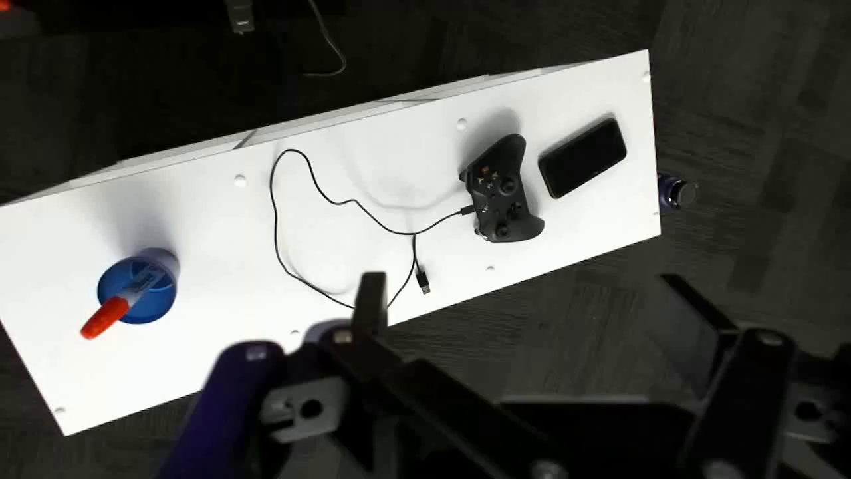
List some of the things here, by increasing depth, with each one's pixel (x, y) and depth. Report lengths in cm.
red marker: [116, 307], 51.9 cm
blue cup: [160, 297], 56.2 cm
black game controller: [493, 181], 65.9 cm
black smartphone: [573, 163], 73.2 cm
dark blue bottle: [675, 192], 133.1 cm

